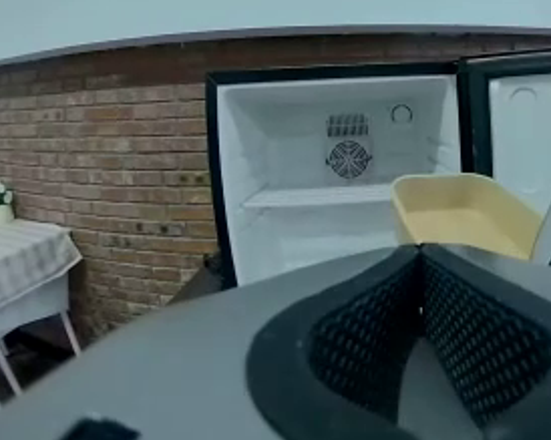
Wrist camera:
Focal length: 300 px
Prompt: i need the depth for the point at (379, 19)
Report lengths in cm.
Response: approximately 69.7cm

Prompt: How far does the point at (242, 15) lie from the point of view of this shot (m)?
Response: approximately 0.799m

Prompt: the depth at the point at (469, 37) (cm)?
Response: approximately 73.2cm

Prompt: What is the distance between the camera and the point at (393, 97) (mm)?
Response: approximately 562mm

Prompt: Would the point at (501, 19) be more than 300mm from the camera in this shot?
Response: yes

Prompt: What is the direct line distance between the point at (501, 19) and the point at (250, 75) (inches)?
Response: approximately 31.3in

